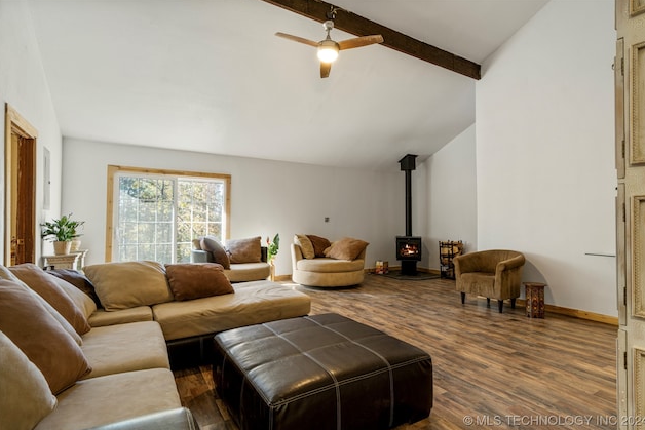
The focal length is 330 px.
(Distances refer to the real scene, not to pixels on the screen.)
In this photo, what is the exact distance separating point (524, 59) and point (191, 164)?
5276 mm

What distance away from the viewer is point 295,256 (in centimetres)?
601

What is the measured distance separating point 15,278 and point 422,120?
5746mm

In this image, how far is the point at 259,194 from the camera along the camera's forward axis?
633 cm

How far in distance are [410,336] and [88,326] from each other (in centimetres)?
263

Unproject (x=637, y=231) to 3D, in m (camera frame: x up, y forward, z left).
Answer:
(-0.06, 1.12, -1.07)

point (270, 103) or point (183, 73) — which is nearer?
point (183, 73)

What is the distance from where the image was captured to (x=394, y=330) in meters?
3.37

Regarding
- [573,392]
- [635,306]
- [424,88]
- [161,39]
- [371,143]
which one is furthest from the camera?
[371,143]

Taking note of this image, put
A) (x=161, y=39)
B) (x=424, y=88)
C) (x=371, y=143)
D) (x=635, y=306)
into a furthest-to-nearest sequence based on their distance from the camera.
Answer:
(x=371, y=143) > (x=424, y=88) > (x=161, y=39) > (x=635, y=306)

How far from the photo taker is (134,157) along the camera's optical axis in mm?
5317

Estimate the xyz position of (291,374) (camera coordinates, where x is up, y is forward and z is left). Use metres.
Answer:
(-0.74, 1.54, 0.15)

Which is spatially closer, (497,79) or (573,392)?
(573,392)

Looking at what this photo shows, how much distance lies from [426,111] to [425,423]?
4.92 m

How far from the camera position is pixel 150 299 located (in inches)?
104

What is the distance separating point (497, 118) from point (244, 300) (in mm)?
4177

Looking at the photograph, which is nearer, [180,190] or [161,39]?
[161,39]

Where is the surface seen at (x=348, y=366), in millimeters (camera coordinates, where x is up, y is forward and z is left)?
(-746, 1612, -128)

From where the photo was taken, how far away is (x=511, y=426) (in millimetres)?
1774

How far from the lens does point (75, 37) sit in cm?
327

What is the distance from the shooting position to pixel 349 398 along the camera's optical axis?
1541 millimetres

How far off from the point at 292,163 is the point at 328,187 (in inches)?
38.0

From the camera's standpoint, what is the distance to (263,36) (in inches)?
144
